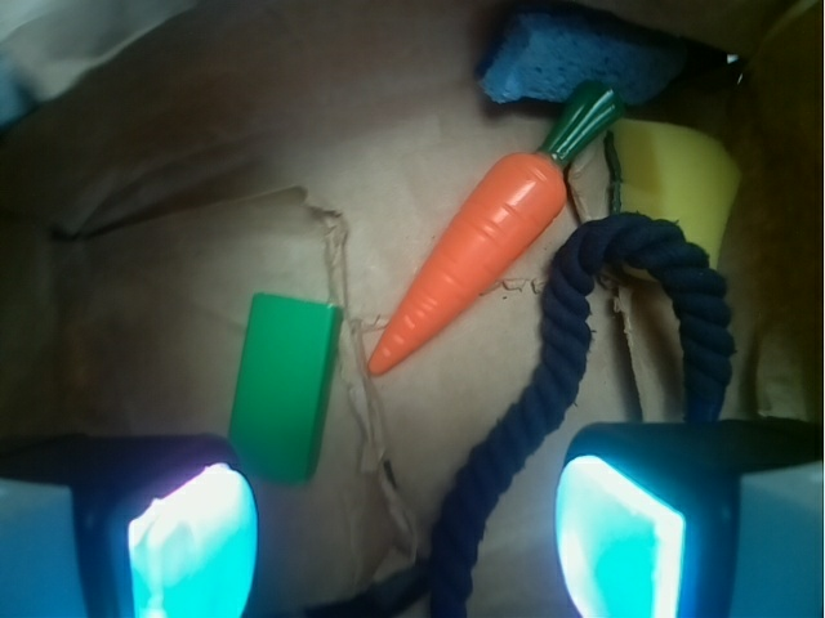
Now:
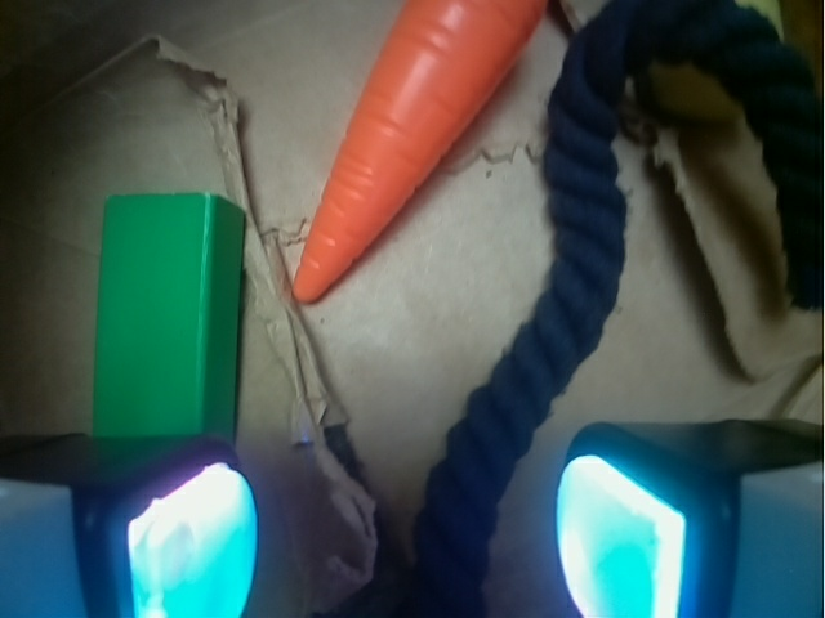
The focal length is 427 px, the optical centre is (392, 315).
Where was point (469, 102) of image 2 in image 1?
[504, 268]
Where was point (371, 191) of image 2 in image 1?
[433, 315]
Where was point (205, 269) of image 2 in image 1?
[323, 354]
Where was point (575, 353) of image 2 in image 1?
[545, 429]
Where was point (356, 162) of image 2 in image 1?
[425, 294]
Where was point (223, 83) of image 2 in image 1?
[338, 215]
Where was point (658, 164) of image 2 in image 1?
[615, 310]
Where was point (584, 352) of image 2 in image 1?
[550, 429]
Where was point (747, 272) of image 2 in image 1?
[662, 389]
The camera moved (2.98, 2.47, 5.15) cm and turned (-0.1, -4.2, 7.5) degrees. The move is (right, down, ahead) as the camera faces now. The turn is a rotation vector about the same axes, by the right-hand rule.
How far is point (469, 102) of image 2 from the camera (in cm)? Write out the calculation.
In image 1: (504, 268)
Lens distortion: small
With the camera's turn undone = (504, 268) rotated by (0.1, 4.2, -7.5) degrees = (531, 250)
Parallax in y = 250 - 102 = 148 px
Pixels from centre = 250 - 315 = -65 px
Depth = (focal length * move down - pixels from centre * move ahead) / parallax = (427 * 2.47 - (-65) * 5.15) / 148 = (1054.69 - (-334.75)) / 148 = 1389.44 / 148 = 9.4 cm
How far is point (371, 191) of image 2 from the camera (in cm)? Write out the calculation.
In image 1: (433, 315)
Lens distortion: small
With the camera's turn undone = (433, 315) rotated by (0.1, 4.2, -7.5) degrees = (464, 307)
Parallax in y = 307 - 191 = 116 px
Pixels from centre = 307 - 315 = -8 px
Depth = (focal length * move down - pixels from centre * move ahead) / parallax = (427 * 2.47 - (-8) * 5.15) / 116 = (1054.69 - (-41.2)) / 116 = 1095.89 / 116 = 9.4 cm
